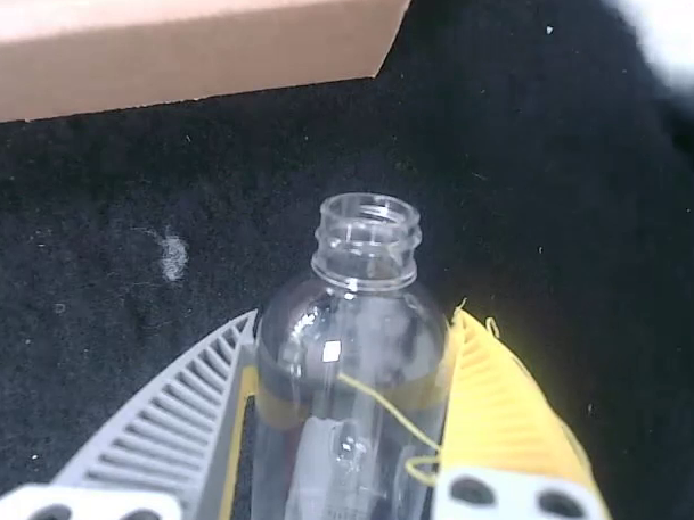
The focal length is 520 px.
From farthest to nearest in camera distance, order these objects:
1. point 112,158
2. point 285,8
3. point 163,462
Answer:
point 112,158
point 285,8
point 163,462

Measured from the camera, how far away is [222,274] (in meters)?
0.16

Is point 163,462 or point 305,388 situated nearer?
point 163,462

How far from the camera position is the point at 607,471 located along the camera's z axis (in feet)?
0.53

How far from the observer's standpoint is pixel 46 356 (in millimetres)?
154

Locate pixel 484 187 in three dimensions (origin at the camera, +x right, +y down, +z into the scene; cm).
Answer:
(4.2, -2.2, 16.1)

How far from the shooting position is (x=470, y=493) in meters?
0.08

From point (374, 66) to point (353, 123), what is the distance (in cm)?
2.0

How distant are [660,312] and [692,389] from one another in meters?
0.03

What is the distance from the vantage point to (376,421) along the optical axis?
0.340 feet

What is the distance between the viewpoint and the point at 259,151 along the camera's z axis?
0.16m

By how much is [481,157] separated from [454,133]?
0.037 feet

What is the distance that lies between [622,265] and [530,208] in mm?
33

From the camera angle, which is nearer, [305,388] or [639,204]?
[305,388]

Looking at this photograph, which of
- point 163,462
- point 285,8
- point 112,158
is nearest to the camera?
point 163,462

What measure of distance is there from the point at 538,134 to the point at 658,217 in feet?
0.15

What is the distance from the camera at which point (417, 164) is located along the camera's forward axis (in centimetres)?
16.0

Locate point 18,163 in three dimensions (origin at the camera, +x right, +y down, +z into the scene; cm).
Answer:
(-9.9, -2.9, 15.3)

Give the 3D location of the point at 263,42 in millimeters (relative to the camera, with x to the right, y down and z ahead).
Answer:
(-19, -50, 118)

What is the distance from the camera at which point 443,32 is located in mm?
161

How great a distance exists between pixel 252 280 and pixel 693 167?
14.1cm

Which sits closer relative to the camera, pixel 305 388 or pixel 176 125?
pixel 305 388

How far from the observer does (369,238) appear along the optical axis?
0.10 metres
